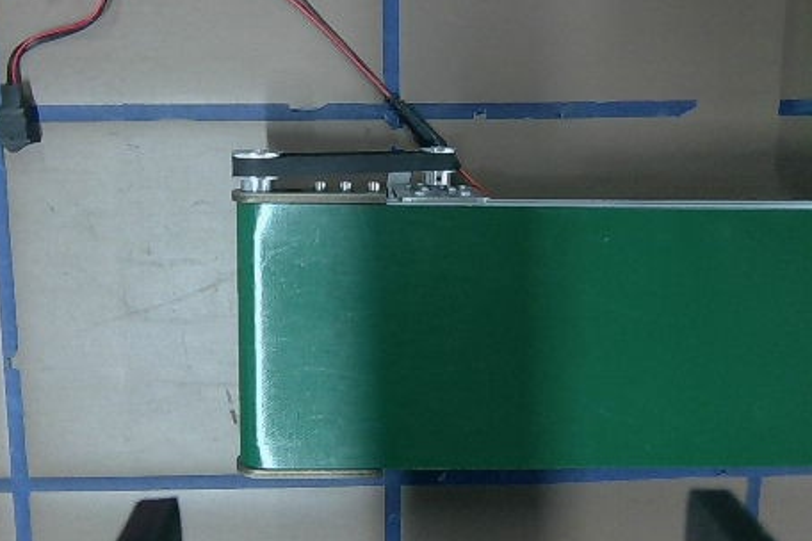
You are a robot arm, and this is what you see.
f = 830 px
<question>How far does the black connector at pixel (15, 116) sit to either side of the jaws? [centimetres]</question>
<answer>21.6 left</answer>
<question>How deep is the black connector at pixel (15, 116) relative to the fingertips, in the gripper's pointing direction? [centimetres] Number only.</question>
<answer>32.6</answer>
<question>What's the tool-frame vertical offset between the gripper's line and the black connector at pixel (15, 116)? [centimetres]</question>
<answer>7.9 up</answer>
